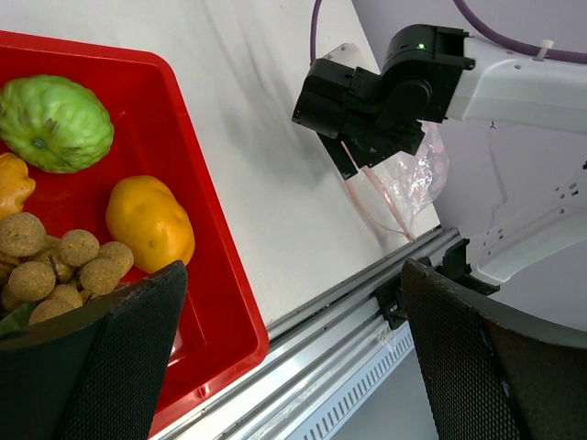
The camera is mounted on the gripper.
Depth order question: does the spot at pixel 27,133 come after the spot at pixel 201,308 going away from the camera? Answer: no
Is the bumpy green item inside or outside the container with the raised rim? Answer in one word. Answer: Inside
Camera-to-spot at pixel 232,181 range in mm? Answer: 442 mm
Looking at this photo, what's the depth of the red tray at 220,302 in mm? Answer: 327 mm
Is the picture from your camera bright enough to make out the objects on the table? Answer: Yes, the scene is lit well enough to see the objects clearly.
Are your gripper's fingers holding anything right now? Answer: No, they're empty.
Between the spot at pixel 508,360 and the spot at pixel 538,314, which is further from where the shot was taken? Answer: the spot at pixel 538,314
